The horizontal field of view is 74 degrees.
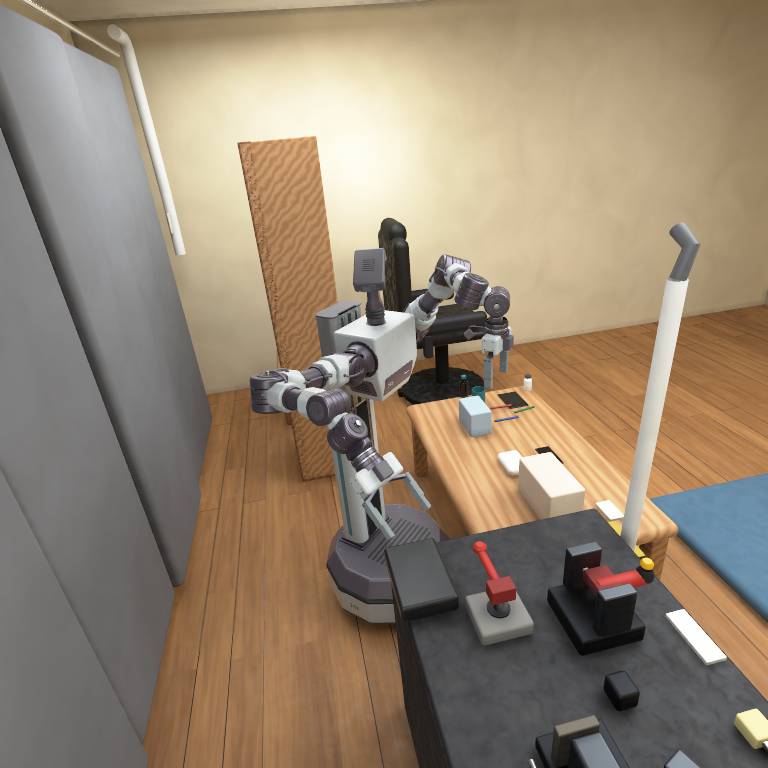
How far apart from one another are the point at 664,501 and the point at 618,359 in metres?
1.907

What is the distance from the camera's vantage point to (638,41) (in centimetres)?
375.8

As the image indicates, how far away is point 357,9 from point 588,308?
9.863ft

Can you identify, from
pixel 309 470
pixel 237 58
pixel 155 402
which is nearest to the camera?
pixel 155 402

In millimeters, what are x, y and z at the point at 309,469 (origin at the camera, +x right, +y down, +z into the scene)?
(-443, 508, 3005)

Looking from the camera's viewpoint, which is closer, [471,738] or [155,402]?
[471,738]

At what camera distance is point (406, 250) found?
3112mm

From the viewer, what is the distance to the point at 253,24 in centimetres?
325.3

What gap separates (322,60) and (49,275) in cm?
267.3

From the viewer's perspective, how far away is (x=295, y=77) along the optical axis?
3420 mm

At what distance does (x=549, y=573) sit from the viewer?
1350 mm

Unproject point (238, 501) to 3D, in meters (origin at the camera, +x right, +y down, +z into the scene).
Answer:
(-0.841, 0.680, 2.923)

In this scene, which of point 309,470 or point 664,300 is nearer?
point 664,300

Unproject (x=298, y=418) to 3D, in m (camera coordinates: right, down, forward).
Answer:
(-0.482, 0.194, 2.848)

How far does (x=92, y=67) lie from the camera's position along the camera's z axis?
7.633ft

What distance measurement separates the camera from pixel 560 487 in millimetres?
1843

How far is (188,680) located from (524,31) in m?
4.357

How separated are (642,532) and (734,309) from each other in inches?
165.13

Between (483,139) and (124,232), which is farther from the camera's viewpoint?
(483,139)

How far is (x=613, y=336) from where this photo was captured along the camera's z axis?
461.0 cm

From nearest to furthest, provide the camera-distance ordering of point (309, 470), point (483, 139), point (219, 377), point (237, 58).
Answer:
point (309, 470) < point (237, 58) < point (483, 139) < point (219, 377)

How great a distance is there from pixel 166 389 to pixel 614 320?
397.7 centimetres

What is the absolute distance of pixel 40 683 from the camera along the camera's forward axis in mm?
1150
